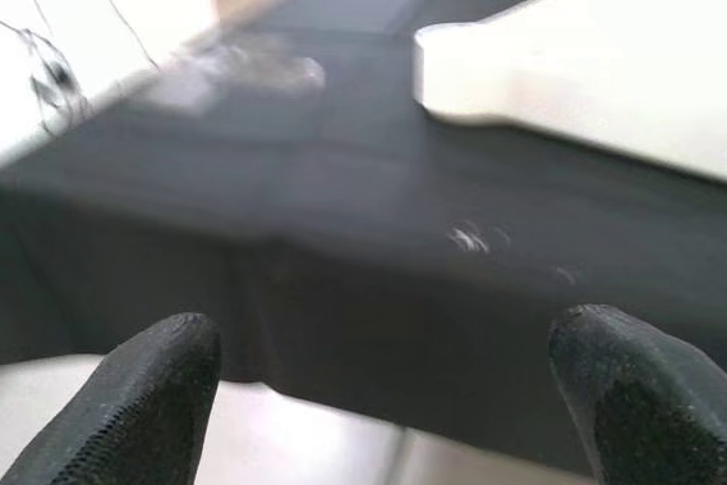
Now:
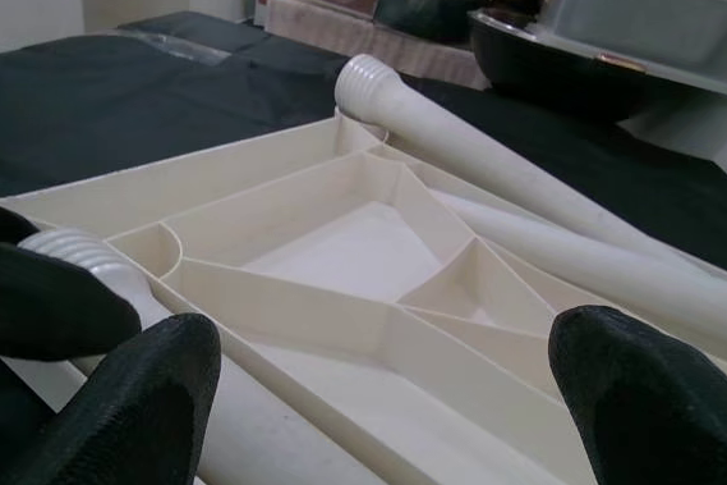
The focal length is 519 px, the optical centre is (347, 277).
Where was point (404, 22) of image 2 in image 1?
out of view
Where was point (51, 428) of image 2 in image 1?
on the gripper
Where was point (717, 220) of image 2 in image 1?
out of view
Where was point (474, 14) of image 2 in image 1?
out of view
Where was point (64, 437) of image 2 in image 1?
on the gripper
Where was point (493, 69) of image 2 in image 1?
out of view
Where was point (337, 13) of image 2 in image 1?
out of view
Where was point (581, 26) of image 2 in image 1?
out of view
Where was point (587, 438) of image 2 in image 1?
on the gripper
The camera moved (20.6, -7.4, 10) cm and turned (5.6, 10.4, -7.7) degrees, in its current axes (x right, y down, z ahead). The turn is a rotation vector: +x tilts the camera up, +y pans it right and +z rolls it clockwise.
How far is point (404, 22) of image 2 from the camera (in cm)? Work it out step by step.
Same point in image 1: out of view, so can't triangulate
Estimated depth ≈ 89.4 cm
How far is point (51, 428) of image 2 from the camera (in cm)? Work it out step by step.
Same point in image 1: it moves with the camera, so can't triangulate
Estimated depth ≈ 6.3 cm
